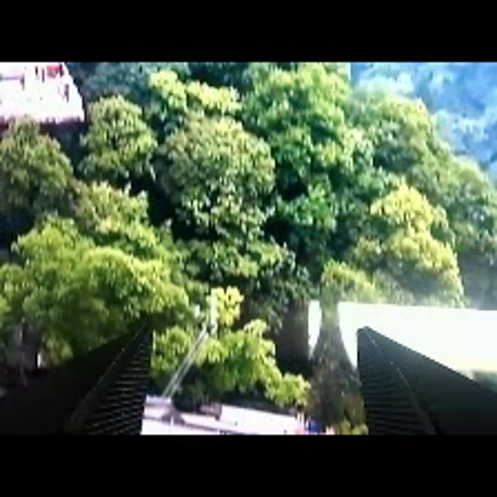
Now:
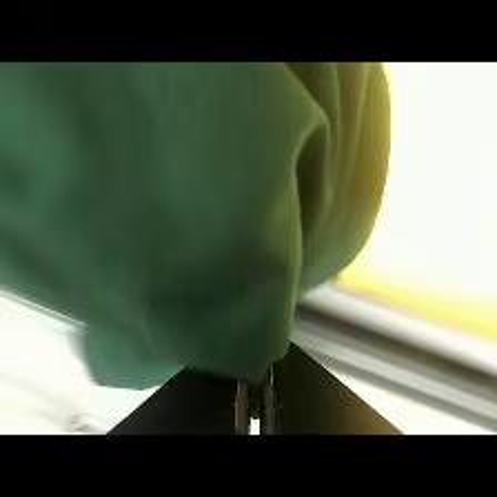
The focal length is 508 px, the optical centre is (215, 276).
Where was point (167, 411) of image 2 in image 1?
on the gripper
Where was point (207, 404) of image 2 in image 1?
on the gripper
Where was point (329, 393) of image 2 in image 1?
on the gripper
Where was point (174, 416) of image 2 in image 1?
on the gripper
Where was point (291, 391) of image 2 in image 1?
on the gripper
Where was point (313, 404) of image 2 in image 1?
on the gripper
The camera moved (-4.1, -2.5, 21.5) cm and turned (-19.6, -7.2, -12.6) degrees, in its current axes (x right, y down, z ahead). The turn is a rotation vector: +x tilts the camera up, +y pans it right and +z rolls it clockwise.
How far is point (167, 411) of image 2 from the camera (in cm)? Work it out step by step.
Match in image 1: it moves with the camera, so can't triangulate
Depth ≈ 10.3 cm
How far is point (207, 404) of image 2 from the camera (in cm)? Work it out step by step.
Match in image 1: it moves with the camera, so can't triangulate
Depth ≈ 10.6 cm
